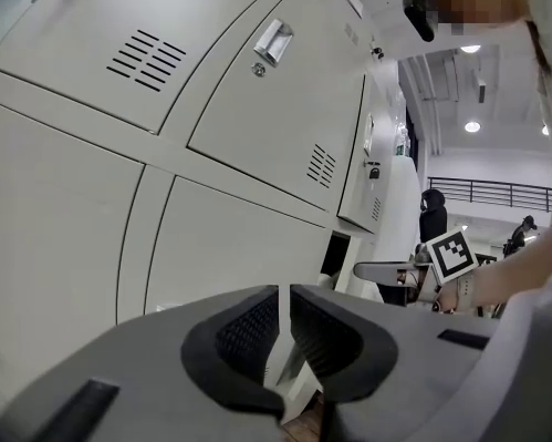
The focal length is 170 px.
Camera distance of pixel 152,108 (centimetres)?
12.1
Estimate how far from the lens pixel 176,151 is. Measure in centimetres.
14.7
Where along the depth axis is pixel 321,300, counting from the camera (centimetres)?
8.7
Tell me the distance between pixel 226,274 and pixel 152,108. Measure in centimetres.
20.4
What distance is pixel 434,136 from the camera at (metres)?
3.768
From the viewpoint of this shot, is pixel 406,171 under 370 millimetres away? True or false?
false
